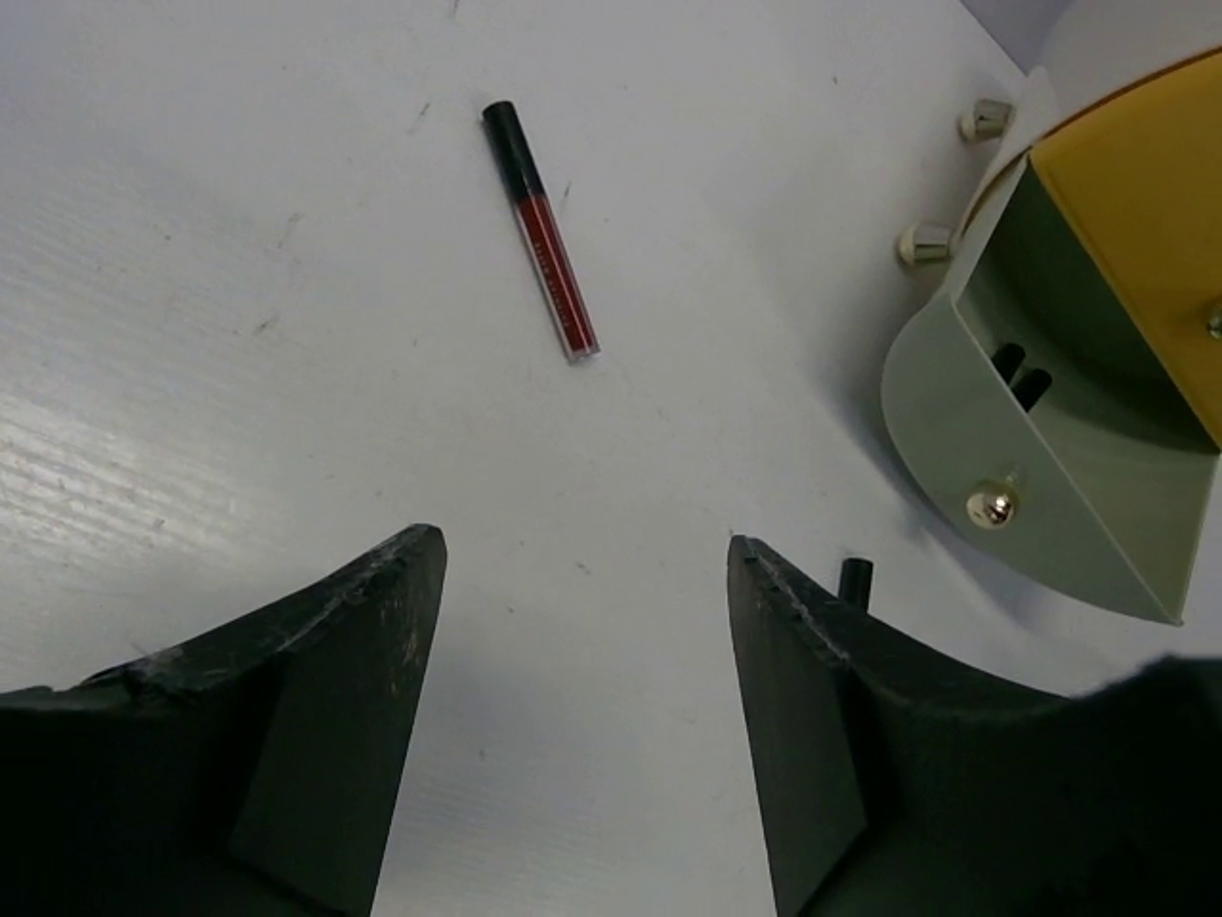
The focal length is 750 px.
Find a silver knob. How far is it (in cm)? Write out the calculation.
Location: (995, 501)
Edge pixels: (974, 523), (1010, 487)
Span in the image = √((1010 - 974)² + (523 - 487)²) = 51 px
Physical span ≈ 2.3 cm
Depth = focal length · physical span / span in the image = 750 · 2.3 / 51 = 33.8 cm
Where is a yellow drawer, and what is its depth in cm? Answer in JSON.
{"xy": [1131, 170], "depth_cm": 31.3}
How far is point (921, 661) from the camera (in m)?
0.083
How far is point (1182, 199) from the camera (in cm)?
31.2
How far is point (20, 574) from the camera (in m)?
0.200
